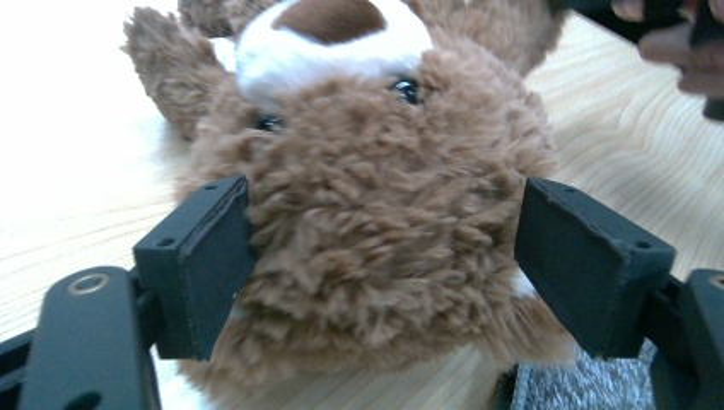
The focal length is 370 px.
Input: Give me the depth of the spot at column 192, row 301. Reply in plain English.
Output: Seen from the camera, the spot at column 192, row 301 lies at a depth of 7.0 cm.
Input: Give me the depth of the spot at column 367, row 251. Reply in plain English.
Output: Seen from the camera, the spot at column 367, row 251 lies at a depth of 8.9 cm.
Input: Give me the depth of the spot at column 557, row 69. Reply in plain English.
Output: Seen from the camera, the spot at column 557, row 69 lies at a depth of 35.4 cm.
